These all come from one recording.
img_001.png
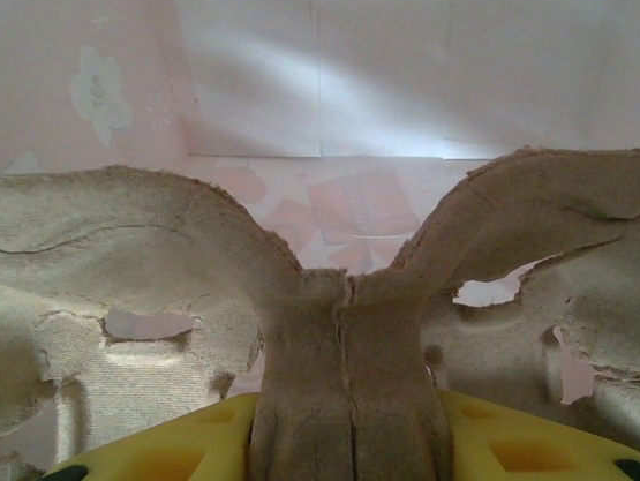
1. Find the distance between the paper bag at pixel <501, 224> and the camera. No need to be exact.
0.08 m
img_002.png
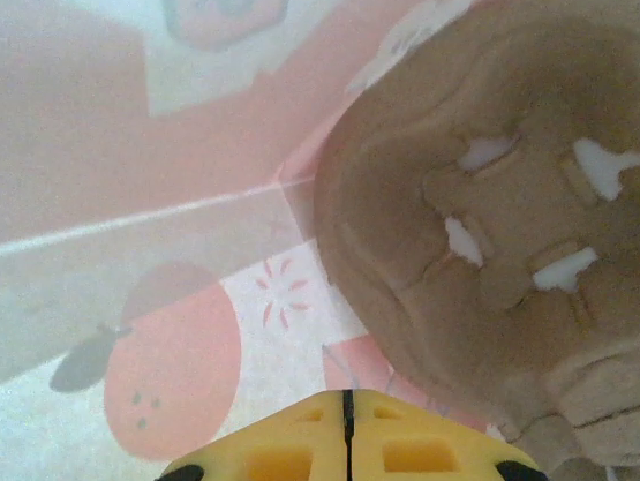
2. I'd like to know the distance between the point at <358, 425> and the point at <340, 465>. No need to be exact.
0.01 m
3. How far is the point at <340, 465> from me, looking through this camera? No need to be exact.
0.06 m
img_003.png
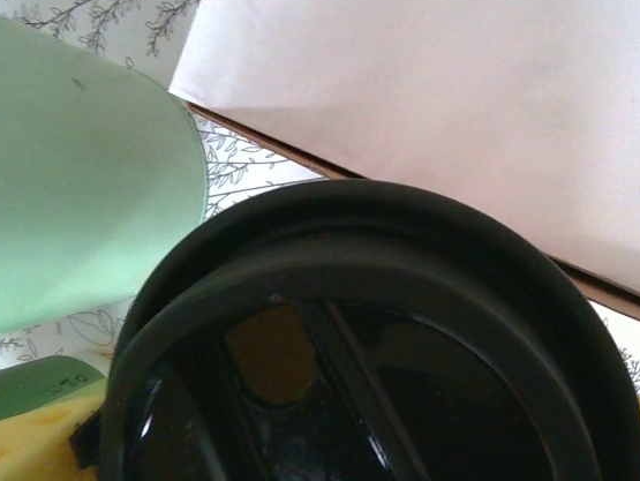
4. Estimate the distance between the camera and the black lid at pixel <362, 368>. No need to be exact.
0.06 m
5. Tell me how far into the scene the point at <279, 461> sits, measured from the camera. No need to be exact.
0.07 m
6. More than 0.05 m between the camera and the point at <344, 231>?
yep
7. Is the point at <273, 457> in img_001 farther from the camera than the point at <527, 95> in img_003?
nope
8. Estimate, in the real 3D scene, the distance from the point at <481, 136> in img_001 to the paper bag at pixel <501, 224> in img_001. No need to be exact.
0.23 m
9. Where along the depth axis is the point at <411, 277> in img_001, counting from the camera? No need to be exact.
0.08 m
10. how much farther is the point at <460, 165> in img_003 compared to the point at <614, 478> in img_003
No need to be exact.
0.07 m
